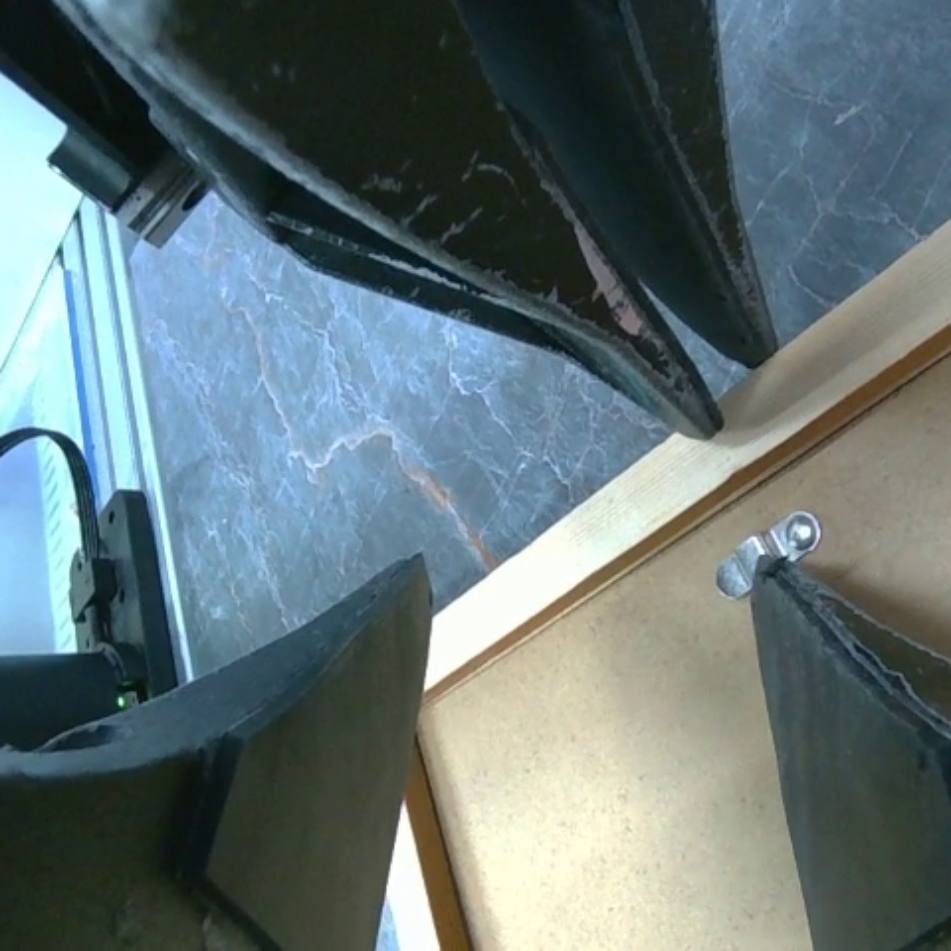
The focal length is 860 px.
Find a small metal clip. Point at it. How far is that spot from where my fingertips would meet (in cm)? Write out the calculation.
Where the fingertips would meet: pixel (590, 575), depth ≈ 15.0 cm
Small metal clip: pixel (787, 539), depth ≈ 15.4 cm
Forward = object depth - fingertip depth = 15.4 - 15.0 = 0.4 cm
Right of the fingertips ≈ 3.5 cm
Down from the fingertips ≈ -0.6 cm
Total distance = sqrt(forward^2 + right^2 + down^2) = sqrt(0.4^2 + 3.5^2 + (-0.6)^2) = 3.6 cm
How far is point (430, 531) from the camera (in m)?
0.240
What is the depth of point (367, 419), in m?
0.268
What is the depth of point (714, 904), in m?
0.156
